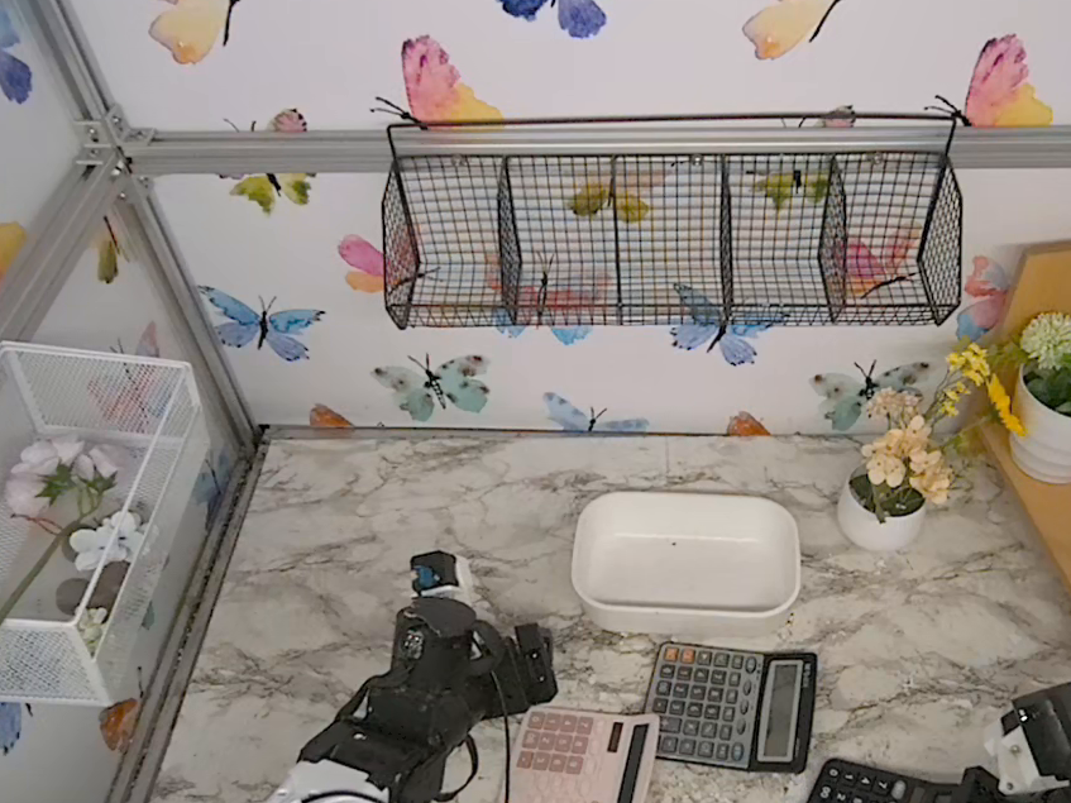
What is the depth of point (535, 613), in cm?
106.1
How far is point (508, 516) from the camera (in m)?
1.15
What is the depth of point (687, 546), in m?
1.12
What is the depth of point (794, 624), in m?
1.06
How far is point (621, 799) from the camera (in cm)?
89.0
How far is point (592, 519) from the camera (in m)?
1.07
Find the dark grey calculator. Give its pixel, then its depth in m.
(747, 707), 0.963 m
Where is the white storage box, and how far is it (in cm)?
(648, 564), 108.8 cm
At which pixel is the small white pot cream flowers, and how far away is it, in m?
(897, 481), 0.978 m
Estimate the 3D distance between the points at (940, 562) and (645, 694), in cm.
38.5
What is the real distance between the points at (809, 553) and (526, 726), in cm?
38.9
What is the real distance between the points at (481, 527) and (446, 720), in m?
0.46
